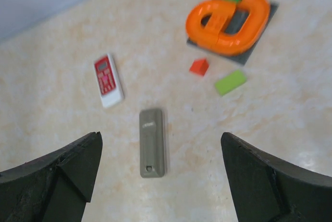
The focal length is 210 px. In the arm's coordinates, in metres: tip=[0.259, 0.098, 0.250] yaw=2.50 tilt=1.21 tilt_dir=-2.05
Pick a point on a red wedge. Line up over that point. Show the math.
Red wedge: pixel (199, 66)
Going straight down, the gripper lands at: (218, 158)
Gap right in the picture ≈ -0.018 m
Gap up in the picture ≈ 0.168 m
Picture right, in the arm's axes = (cos(yaw), sin(yaw)) = (cos(2.50), sin(2.50)) = (-0.801, 0.598)
Picture up, in the arm's axes = (-sin(yaw), cos(yaw)) = (-0.598, -0.801)
Move = gap right × picture right + gap up × picture up = -0.018 × (-0.801, 0.598) + 0.168 × (-0.598, -0.801) = (-0.086, -0.145) m
New position = tip + move = (0.259, 0.098) + (-0.086, -0.145) = (0.173, -0.047) m
Distance to move = √((-0.086)² + (-0.145)²) = 0.169 m
Lined up to begin with (within 0.02 m)? 0.169 ≥ 0.02, so no
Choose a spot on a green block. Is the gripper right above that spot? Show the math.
Green block: pixel (230, 82)
Going straight down, the gripper lands at: (218, 158)
Gap right in the picture ≈ 0.035 m
Gap up in the picture ≈ 0.130 m
Picture right, in the arm's axes = (cos(yaw), sin(yaw)) = (cos(2.50), sin(2.50)) = (-0.801, 0.598)
Picture up, in the arm's axes = (-sin(yaw), cos(yaw)) = (-0.598, -0.801)
Move = gap right × picture right + gap up × picture up = 0.035 × (-0.801, 0.598) + 0.130 × (-0.598, -0.801) = (-0.106, -0.083) m
New position = tip + move = (0.259, 0.098) + (-0.106, -0.083) = (0.153, 0.015) m
Distance to move = √((-0.106)² + (-0.083)²) = 0.135 m
Lined up (within 0.02 m)? 0.135 ≥ 0.02, so no
